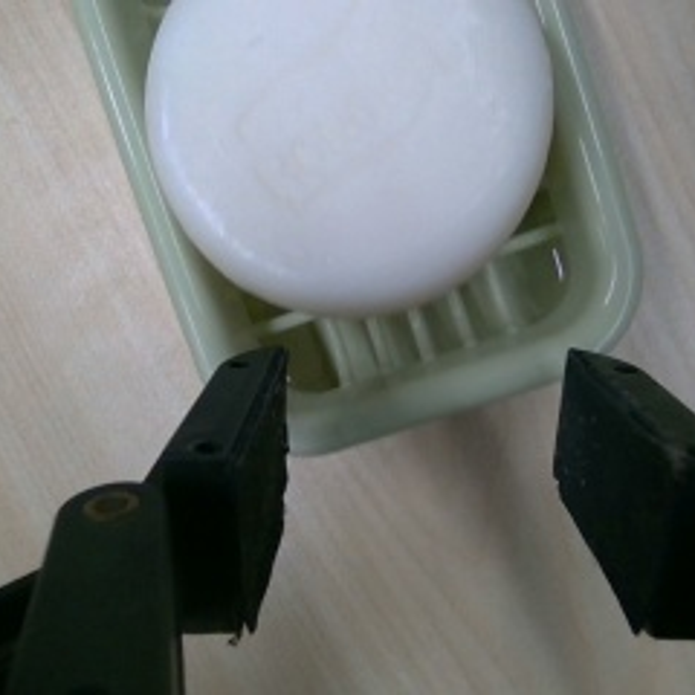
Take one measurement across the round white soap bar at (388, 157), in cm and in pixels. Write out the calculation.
True span ≈ 6.0 cm
Opposite edges: (154, 157), (545, 157)
Span in the image = 545 - 154 = 391 px
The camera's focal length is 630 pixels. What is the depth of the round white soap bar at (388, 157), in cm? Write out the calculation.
Distance = focal length × true span / span in the image = 630 × 6.0 / 391 = 9.7 cm
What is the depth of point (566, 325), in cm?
11.6
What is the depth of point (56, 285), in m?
0.154
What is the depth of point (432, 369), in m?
0.122
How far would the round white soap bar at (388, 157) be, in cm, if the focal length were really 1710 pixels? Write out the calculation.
Distance = focal length × true span / span in the image = 1710 × 6.0 / 391 = 26.2 cm
